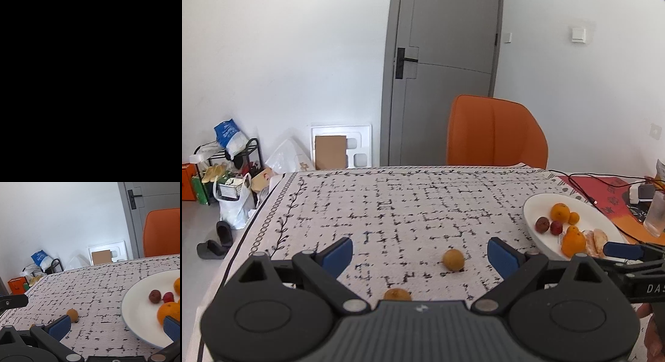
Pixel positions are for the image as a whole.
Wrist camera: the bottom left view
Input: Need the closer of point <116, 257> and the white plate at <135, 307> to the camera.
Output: The white plate at <135, 307>
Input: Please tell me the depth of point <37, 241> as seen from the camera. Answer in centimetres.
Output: ~203.4 centimetres
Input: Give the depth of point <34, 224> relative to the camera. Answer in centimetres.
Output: ~192.7 centimetres
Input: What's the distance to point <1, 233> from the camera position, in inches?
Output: ~85.4 inches
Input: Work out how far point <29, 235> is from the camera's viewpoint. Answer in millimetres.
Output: ~2024 millimetres
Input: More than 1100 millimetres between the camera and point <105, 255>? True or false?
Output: True
